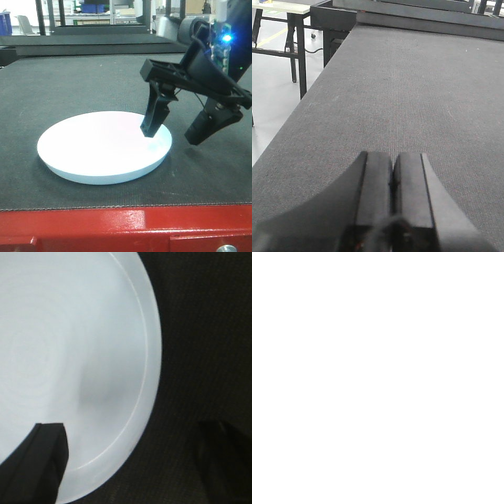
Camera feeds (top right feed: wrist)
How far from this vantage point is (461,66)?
0.658m

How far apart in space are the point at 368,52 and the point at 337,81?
0.221 metres

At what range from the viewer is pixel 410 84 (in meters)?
0.529

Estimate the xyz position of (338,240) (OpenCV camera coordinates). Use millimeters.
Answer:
(-9, 25, 60)

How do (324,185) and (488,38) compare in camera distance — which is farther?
(488,38)

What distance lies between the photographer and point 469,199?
26.6 cm

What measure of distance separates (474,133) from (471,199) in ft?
0.462

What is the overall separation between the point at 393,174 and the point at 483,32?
1.021 m

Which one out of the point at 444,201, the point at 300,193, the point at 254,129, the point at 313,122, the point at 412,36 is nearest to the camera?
the point at 444,201

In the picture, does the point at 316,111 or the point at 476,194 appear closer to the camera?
the point at 476,194

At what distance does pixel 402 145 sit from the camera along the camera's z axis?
339 mm

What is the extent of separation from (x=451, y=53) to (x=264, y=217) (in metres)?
0.673

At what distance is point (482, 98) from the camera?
0.495 metres

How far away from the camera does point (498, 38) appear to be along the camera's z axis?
96.7 cm

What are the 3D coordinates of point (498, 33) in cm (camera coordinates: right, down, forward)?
(45.7, -35.2, 95.9)

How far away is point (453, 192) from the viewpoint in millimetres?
272

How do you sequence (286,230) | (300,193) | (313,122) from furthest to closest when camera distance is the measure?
(313,122)
(300,193)
(286,230)

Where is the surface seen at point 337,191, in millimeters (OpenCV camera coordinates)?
(-13, 21, 87)

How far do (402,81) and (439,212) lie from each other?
475 millimetres

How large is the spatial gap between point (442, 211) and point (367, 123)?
30.4 centimetres

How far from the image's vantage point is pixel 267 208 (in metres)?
0.243

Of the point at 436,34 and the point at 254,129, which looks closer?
the point at 436,34

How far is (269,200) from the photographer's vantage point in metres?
0.250
